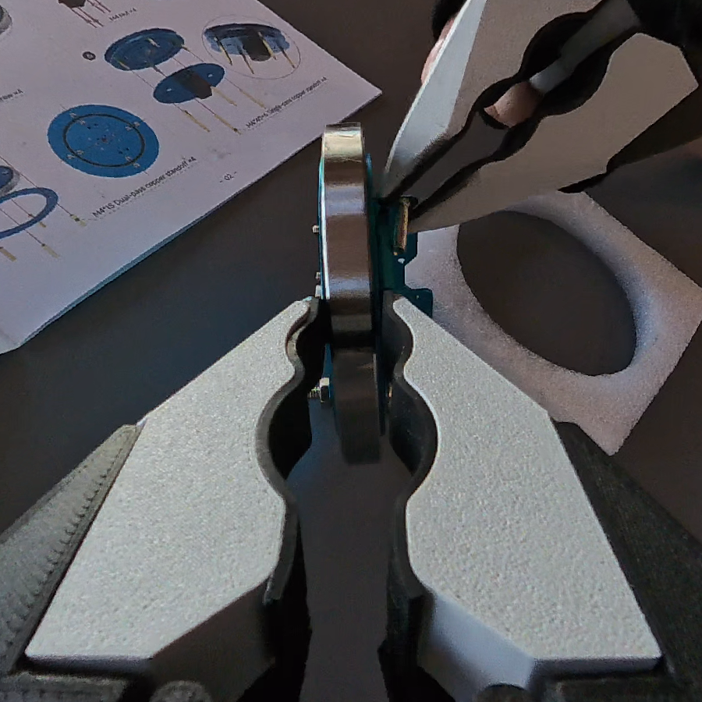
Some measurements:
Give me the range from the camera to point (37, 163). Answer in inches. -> about 9.0 in
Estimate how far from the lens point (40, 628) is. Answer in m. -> about 0.067 m
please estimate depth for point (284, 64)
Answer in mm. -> about 302 mm
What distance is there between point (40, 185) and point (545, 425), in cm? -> about 20.3 cm
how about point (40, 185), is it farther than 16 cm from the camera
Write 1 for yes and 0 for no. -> 1
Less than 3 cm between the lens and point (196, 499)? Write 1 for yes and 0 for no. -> 0
